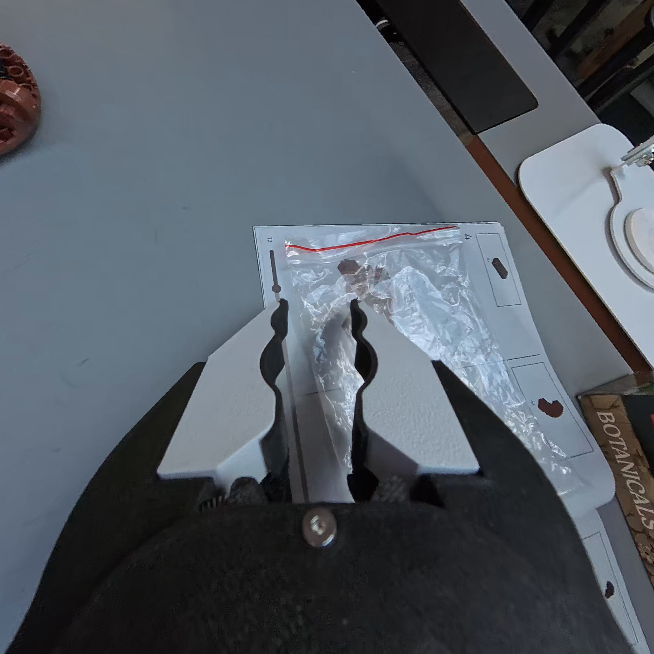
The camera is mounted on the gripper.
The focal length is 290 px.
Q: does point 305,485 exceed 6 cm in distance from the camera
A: Yes
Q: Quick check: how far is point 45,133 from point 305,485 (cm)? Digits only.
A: 22.2
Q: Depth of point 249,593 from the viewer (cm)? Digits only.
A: 4.3
